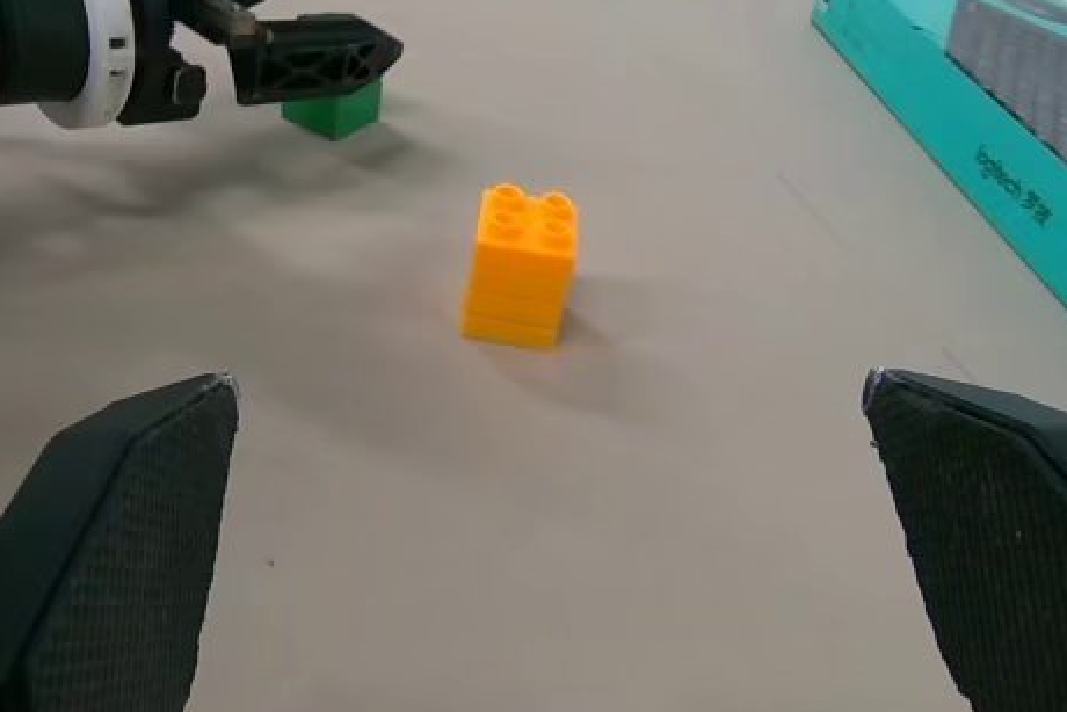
<question>Is the strip of image to the left of the green cube at (332,107) wider than the strip to its right? Answer in JSON.</question>
<answer>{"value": "no"}</answer>
<question>If the green cube at (332,107) and the yellow cube at (520,267) were packed into a tray keeping their left-to-right order from the photo, which end would the yellow cube at (520,267) go in, right or left? Answer in JSON.</question>
<answer>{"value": "right"}</answer>
<question>Taking image rows numbered from the top, is the row of the green cube at (332,107) minus the row of the yellow cube at (520,267) negative or positive? Answer in JSON.</question>
<answer>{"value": "negative"}</answer>
